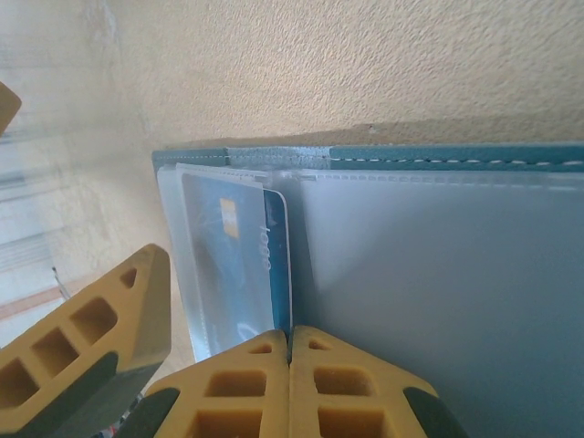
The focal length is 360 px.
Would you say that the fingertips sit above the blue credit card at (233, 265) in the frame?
No.
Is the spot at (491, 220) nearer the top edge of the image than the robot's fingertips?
Yes.
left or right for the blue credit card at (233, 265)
Left.
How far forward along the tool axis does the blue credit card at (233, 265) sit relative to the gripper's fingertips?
Approx. 2 cm.
